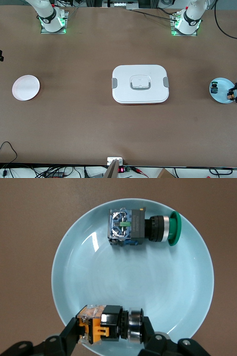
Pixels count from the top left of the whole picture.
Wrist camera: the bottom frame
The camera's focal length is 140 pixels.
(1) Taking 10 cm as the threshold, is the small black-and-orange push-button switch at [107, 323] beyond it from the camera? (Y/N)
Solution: Y
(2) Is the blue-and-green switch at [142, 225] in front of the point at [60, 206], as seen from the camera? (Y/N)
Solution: Y
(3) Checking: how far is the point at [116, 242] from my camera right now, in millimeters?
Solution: 164 mm
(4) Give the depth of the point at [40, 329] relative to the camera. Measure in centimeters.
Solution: 17.4 cm
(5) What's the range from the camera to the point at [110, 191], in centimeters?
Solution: 18.5 cm
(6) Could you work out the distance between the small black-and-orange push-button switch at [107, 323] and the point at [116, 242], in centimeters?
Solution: 8.7 cm
